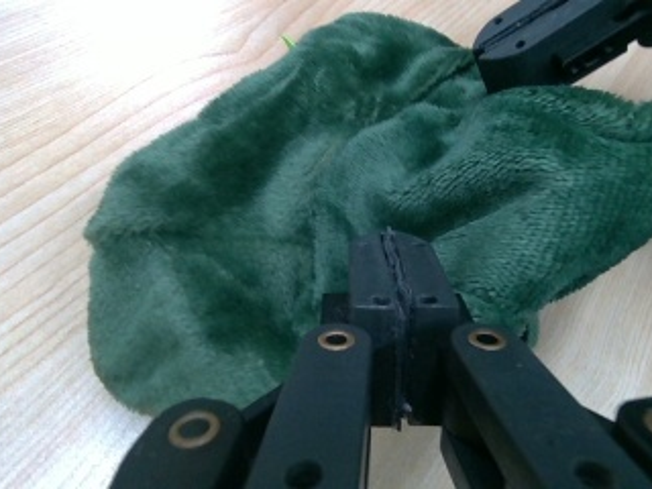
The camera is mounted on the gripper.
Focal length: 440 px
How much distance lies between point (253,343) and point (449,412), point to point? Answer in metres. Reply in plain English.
Straight line: 0.051 m.

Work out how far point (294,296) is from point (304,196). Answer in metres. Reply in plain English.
The distance is about 0.038 m.

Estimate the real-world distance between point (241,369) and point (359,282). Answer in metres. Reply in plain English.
My estimate is 0.036 m.

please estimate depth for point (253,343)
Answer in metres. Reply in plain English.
It's 0.108 m away.

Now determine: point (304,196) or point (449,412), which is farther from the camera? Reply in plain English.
It's point (304,196).

